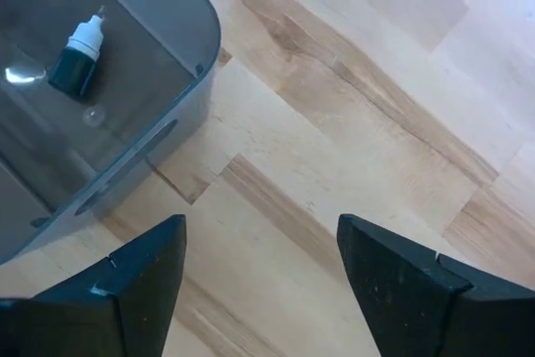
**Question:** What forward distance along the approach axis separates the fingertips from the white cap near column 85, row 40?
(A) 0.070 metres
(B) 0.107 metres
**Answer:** B

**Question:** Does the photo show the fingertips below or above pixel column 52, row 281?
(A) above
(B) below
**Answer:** A

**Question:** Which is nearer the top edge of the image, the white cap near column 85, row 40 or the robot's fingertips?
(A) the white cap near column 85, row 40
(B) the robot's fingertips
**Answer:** A

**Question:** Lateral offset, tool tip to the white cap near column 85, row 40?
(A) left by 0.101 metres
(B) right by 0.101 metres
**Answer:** A

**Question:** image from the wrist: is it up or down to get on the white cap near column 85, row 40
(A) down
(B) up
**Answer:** B

